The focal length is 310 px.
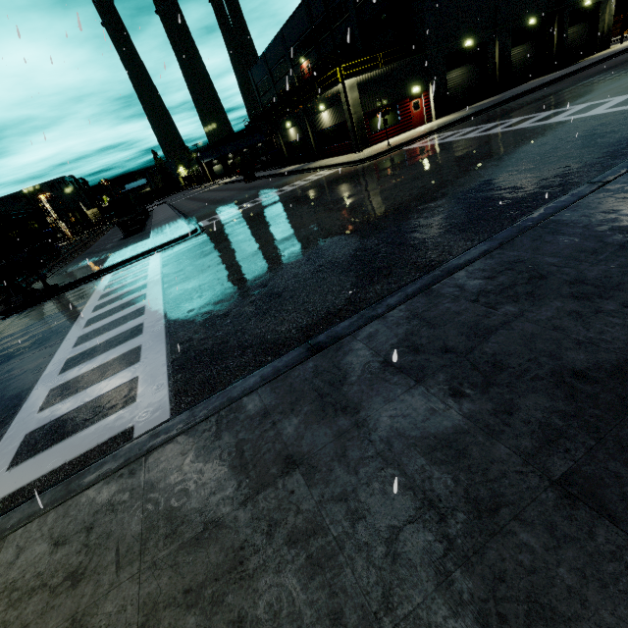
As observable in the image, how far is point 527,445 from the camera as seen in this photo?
226 centimetres

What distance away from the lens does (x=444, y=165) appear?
1230cm

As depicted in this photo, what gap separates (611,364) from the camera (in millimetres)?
2584

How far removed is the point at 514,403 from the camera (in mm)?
2564

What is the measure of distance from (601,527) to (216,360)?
4.74 meters

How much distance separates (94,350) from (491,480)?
27.1 feet

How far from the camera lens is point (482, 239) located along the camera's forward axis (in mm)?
5832

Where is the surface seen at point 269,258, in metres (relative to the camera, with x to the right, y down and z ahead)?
(-1.31, -1.62, 9.18)

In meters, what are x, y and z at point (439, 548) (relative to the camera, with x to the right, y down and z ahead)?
(0.77, 1.43, 1.92)

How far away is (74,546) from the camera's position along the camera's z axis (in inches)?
109

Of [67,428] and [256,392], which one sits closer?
[256,392]

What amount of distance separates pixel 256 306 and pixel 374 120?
25226mm

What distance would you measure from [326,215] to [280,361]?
28.2 feet

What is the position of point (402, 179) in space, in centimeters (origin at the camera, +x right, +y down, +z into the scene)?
(356, -540, 1258)

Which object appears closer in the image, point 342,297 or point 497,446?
point 497,446

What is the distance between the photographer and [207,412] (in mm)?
3682

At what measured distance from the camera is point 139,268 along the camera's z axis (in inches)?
568

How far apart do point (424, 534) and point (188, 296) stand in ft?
26.1

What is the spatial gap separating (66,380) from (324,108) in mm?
28994

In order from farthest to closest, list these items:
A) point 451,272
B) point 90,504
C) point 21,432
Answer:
1. point 21,432
2. point 451,272
3. point 90,504

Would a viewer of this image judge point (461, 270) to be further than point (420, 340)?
Yes

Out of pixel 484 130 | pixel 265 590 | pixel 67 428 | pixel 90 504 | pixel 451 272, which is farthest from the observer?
pixel 484 130

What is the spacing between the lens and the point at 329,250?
26.5 feet
